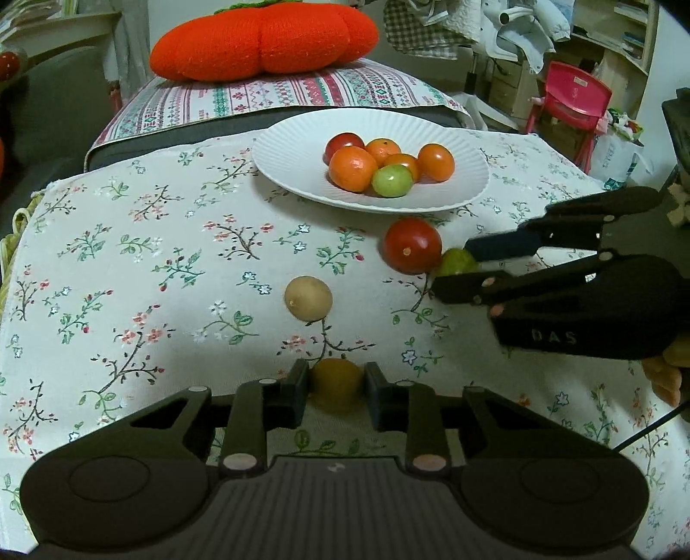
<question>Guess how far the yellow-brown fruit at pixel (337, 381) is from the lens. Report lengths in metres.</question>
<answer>0.137 metres</answer>
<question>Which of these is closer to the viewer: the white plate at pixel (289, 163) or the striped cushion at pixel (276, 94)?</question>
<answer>The white plate</answer>
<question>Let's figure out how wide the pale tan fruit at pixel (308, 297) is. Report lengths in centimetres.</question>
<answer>2.9 centimetres</answer>
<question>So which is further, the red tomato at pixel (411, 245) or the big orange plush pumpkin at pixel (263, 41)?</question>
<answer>The big orange plush pumpkin</answer>
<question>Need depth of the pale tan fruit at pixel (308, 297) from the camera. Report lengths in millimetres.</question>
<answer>180 millimetres</answer>
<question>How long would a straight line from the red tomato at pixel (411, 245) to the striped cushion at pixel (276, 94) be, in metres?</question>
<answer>0.292 metres</answer>
